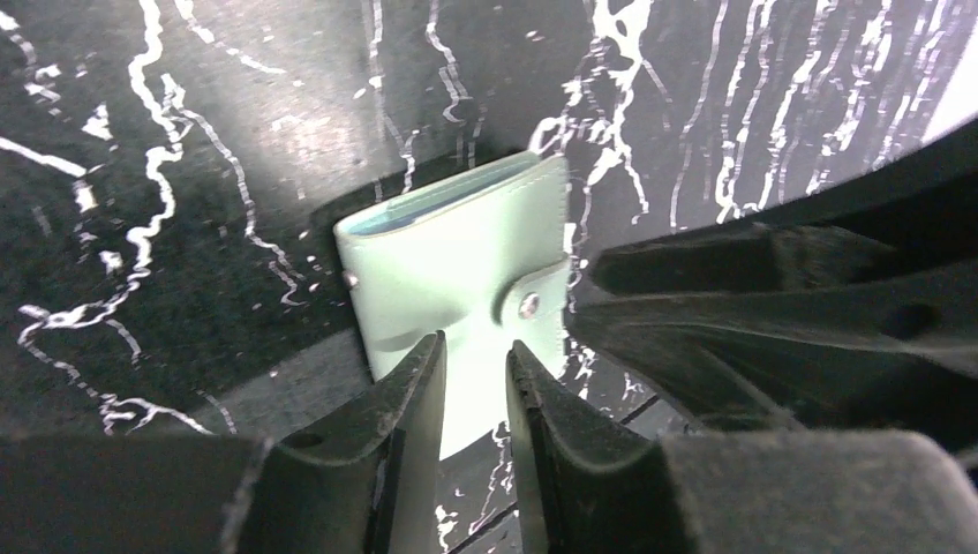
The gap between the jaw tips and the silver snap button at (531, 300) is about 4 centimetres.
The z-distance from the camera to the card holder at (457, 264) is 15 centimetres.
